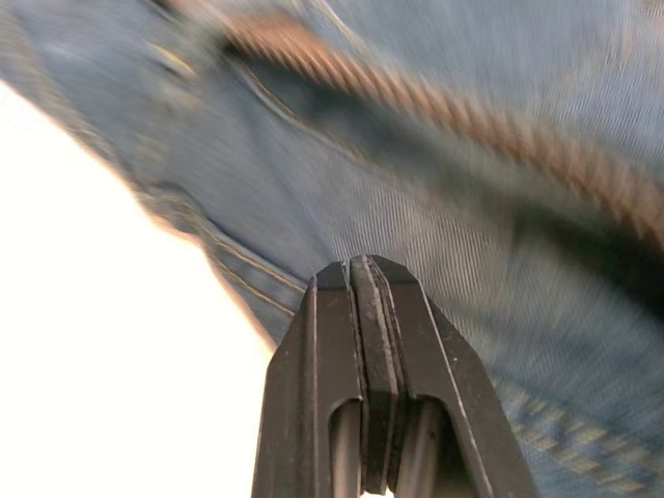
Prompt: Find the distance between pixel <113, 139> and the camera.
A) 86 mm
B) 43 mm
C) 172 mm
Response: C)

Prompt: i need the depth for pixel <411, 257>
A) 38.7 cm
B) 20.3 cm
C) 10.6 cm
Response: C)

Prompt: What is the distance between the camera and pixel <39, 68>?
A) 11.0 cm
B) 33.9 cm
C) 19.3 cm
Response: C)

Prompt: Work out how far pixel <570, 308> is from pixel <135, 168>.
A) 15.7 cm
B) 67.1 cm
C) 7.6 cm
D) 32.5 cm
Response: A)

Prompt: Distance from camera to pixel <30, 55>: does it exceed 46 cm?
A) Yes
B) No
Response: B)

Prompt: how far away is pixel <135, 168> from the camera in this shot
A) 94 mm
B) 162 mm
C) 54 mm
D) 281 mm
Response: B)

